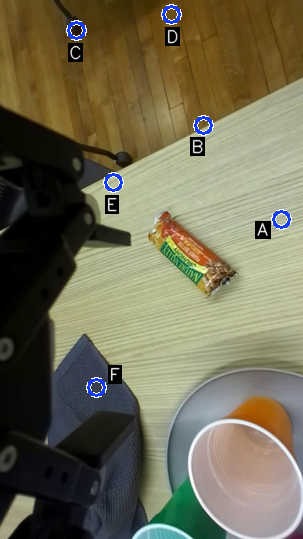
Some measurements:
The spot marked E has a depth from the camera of 45.6 cm.
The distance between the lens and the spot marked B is 118.9 cm.
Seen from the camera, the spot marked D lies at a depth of 126.9 cm.
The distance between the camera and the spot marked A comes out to 34.8 cm.
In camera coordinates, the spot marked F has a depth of 45.5 cm.
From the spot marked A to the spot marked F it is 34.1 cm.
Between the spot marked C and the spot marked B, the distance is 86.5 cm.
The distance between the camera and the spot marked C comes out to 147.9 cm.
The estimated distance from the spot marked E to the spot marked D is 123.7 cm.
